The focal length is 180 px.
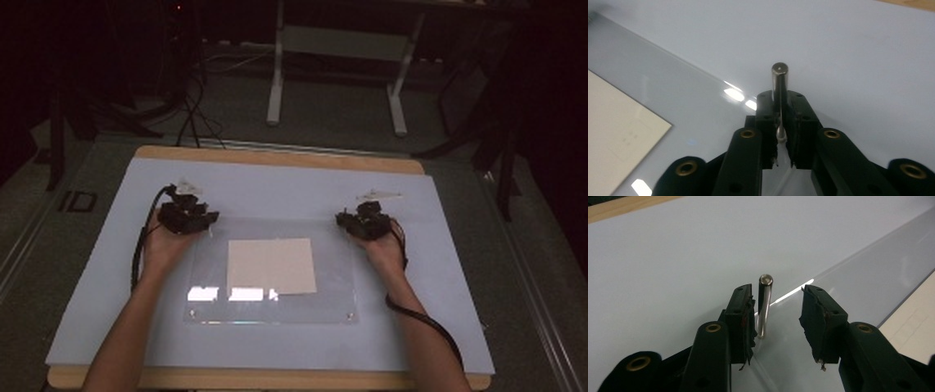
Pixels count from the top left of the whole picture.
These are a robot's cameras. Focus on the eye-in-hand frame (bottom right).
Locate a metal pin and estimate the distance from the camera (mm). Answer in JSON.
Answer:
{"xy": [765, 305], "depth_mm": 95}

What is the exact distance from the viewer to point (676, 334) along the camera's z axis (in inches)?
5.15

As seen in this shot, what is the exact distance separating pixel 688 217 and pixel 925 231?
0.267 metres

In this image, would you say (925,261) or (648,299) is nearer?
(648,299)

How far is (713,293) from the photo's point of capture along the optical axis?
0.491 feet

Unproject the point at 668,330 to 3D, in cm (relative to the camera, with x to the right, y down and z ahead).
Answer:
(-7.0, 2.7, 13.2)

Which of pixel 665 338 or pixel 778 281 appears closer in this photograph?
pixel 665 338

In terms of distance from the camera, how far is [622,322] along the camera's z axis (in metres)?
0.134

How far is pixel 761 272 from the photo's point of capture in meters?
0.162

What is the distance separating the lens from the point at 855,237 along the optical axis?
19.1 cm

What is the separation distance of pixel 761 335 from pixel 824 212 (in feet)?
0.552

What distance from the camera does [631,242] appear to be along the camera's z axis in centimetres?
17.4

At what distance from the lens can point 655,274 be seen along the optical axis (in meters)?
0.156

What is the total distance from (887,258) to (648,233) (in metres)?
0.244

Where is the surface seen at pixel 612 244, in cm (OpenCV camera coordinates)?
(-14.5, -4.9, 17.2)

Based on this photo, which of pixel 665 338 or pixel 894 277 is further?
pixel 894 277

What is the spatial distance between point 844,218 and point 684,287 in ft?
0.624

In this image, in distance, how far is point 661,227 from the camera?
186 mm
